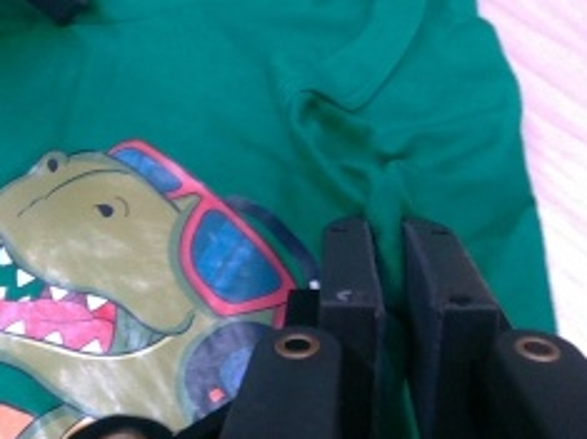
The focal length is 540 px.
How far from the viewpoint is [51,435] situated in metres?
0.15

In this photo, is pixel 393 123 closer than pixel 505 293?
No

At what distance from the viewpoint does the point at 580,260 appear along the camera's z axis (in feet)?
0.56

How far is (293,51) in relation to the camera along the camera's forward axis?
0.649ft

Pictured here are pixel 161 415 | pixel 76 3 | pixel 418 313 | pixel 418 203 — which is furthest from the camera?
pixel 76 3

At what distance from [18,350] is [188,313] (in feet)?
0.16

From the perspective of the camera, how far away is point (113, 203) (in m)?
0.18

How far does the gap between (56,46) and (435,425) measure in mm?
188

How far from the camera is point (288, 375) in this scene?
0.07 meters

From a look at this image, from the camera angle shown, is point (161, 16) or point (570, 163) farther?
point (161, 16)

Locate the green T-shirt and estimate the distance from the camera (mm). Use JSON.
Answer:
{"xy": [173, 81], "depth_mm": 194}

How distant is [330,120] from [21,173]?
102mm

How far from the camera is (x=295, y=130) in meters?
0.18

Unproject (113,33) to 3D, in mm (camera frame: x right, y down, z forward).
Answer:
(-65, -68, 203)

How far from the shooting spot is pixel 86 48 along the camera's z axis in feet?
0.66

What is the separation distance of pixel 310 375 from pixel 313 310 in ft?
0.08

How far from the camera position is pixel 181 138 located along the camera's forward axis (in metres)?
0.18

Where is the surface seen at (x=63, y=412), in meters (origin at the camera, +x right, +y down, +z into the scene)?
(-0.062, 0.052, 0.150)
